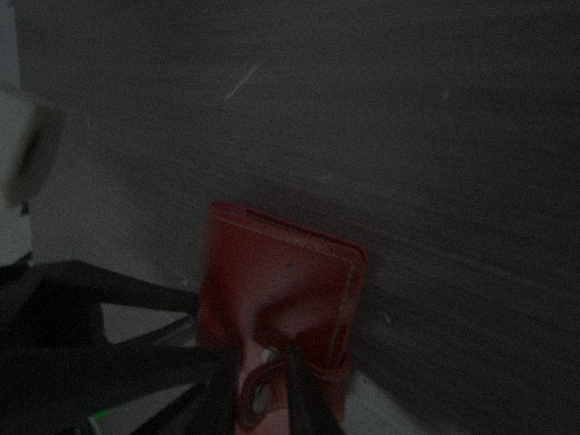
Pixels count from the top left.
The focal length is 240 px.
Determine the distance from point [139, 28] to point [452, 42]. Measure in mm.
About 173 mm
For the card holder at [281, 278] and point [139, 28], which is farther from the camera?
Point [139, 28]
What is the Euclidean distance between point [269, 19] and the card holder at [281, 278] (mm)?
About 98 mm
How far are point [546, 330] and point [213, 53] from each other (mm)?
About 155 mm
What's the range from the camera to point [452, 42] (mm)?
About 73 mm
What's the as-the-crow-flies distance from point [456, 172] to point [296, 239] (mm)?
About 51 mm
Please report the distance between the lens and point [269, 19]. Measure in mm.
About 101 mm
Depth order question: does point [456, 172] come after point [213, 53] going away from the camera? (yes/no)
No
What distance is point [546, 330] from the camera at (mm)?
About 71 mm
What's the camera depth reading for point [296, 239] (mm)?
About 86 mm
